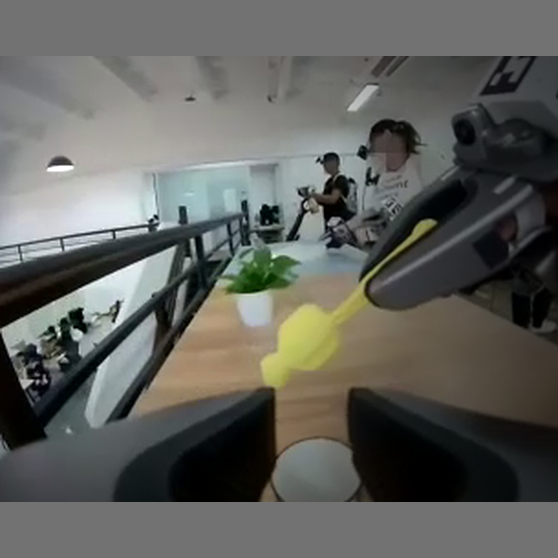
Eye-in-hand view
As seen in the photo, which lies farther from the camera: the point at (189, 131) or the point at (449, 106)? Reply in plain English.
Measured from the camera, the farther of the point at (189, 131) and the point at (449, 106) is the point at (189, 131).

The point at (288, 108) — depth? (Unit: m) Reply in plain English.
Relative to the camera, the point at (288, 108) sits at a depth of 5.15 m.

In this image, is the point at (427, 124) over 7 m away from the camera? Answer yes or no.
No

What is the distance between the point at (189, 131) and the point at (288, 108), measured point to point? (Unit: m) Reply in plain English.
The real-world distance between the point at (189, 131) and the point at (288, 108) is approximately 2.12 m.

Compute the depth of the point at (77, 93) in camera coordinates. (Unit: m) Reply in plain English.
The z-distance from the camera to the point at (77, 93) is 3.90 m.

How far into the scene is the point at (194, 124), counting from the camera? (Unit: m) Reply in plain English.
The point at (194, 124) lies at roughly 5.14 m from the camera.

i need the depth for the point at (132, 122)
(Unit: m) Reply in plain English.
Along the camera's viewing axis, the point at (132, 122) is 4.97 m out.

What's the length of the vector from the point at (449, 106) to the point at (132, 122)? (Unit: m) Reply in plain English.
Straight-line distance, the point at (449, 106) to the point at (132, 122): 6.15 m.

